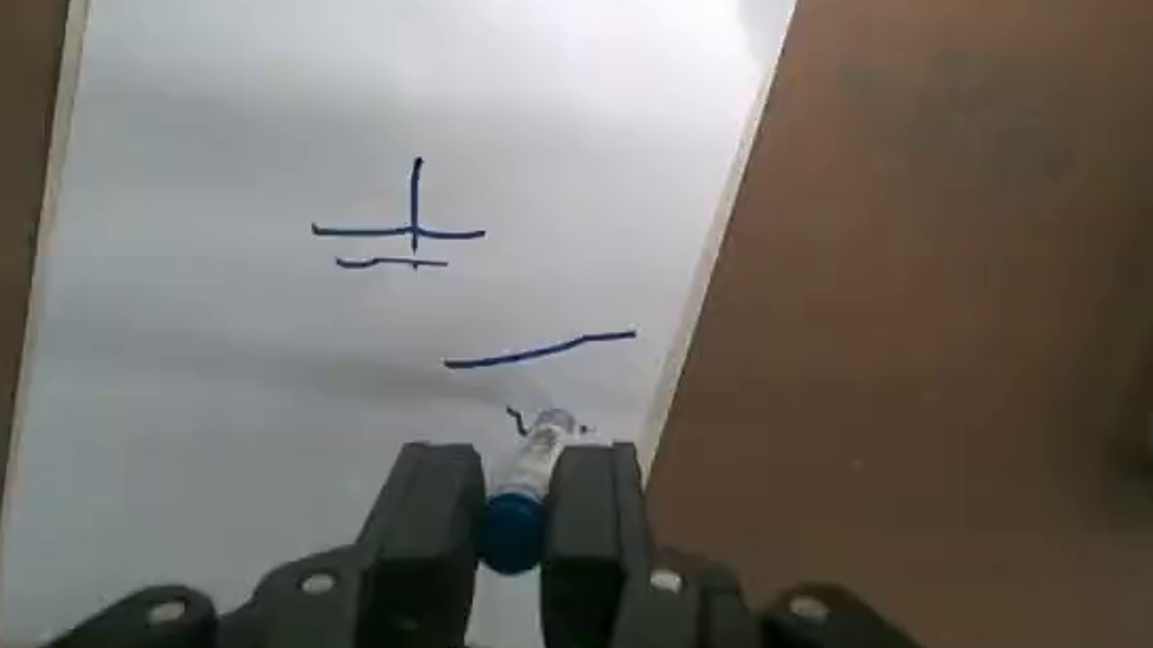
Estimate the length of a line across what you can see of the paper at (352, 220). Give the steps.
Real size ≈ 22.1 cm
Endpoints: (47, 179), (710, 270)
Size in pixels = sqrt((710 - 47)^2 + (270 - 179)^2) = 669 px
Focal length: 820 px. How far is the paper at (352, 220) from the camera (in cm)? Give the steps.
Depth = focal length * real size / size in pixels = 820 * 22.1 / 669 = 27.1 cm
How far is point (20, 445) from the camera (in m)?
0.27
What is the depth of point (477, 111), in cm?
27.1
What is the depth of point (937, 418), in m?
0.34
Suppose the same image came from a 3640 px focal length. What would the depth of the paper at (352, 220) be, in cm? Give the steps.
Depth = focal length * real size / size in pixels = 3640 * 22.1 / 669 = 120.2 cm
